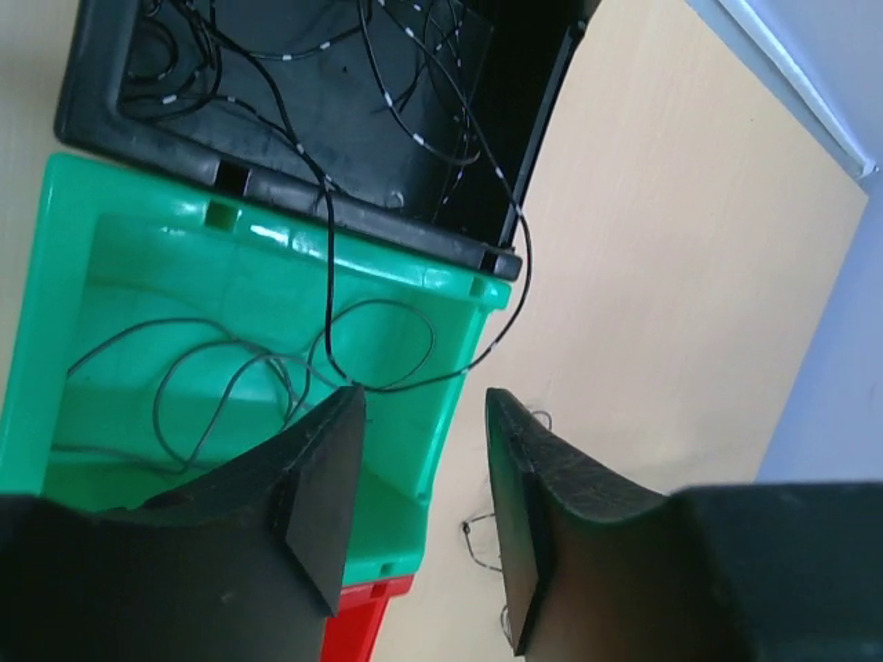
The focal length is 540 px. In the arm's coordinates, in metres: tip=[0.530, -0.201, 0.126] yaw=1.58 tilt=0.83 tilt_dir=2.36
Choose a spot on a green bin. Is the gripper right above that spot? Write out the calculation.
Green bin: pixel (55, 276)
Spot straight below the gripper: (279, 312)
Offset right in the picture ≈ -0.076 m
Offset up in the picture ≈ 0.040 m
Picture right, in the arm's axes = (cos(yaw), sin(yaw)) = (cos(1.58), sin(1.58)) = (-0.009, 1.000)
Picture up, in the arm's axes = (-sin(yaw), cos(yaw)) = (-1.000, -0.009)
Move = offset right · picture right + offset up · picture up = -0.076 · (-0.009, 1.000) + 0.040 · (-1.000, -0.009) = (-0.039, -0.076) m
Goal = tip + move = (0.530, -0.201) + (-0.039, -0.076) = (0.491, -0.277) m
Distance to move = √((-0.039)² + (-0.076)²) = 0.085 m
Lined up (within 0.02 m)? 0.085 ≥ 0.02, so no
